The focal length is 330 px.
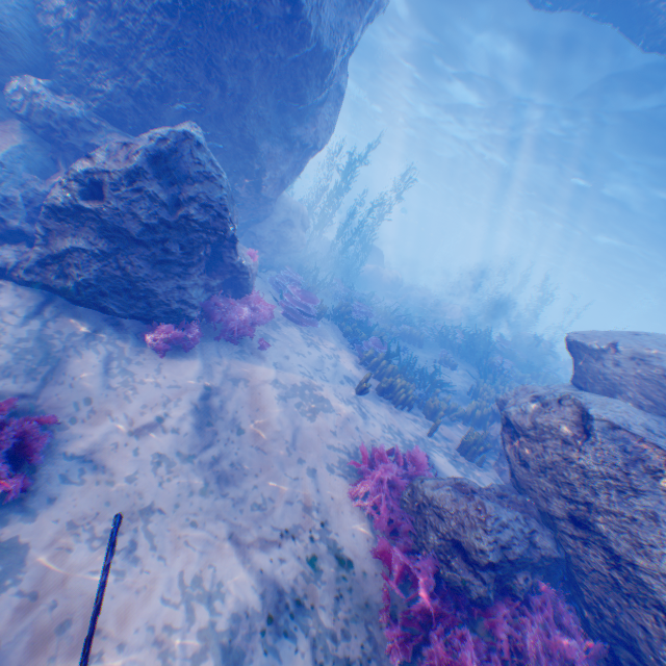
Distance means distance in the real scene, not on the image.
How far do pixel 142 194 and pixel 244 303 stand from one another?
379cm

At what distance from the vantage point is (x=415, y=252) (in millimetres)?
69125

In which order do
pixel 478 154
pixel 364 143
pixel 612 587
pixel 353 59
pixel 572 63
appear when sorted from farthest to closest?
pixel 364 143
pixel 478 154
pixel 353 59
pixel 572 63
pixel 612 587

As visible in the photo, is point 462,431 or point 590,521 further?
point 462,431

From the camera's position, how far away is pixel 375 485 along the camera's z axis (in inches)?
230

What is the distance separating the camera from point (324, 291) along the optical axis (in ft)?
53.8

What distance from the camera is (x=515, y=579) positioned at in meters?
4.82

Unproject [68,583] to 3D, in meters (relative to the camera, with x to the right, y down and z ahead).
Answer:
(-2.68, 2.54, 3.37)

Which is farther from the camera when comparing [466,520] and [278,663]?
[466,520]

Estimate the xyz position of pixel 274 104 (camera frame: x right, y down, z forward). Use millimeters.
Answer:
(-1534, -5959, 8688)

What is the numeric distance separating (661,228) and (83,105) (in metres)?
29.4

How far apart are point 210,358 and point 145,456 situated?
2.46 metres

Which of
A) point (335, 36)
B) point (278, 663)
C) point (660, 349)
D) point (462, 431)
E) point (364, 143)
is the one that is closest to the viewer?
point (278, 663)

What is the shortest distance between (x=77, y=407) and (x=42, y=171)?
17.7 ft

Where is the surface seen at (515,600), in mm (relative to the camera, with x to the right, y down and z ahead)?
(2624, 3851, 4785)

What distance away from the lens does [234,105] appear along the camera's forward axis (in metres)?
7.90

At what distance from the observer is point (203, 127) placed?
27.0 feet

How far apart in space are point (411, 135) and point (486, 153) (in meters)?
9.11

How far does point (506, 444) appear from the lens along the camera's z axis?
6176 millimetres

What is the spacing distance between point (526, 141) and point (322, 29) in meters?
18.6

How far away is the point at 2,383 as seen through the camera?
15.8 feet

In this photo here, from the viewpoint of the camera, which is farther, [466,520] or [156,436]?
[156,436]

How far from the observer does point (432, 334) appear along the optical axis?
16.9 m
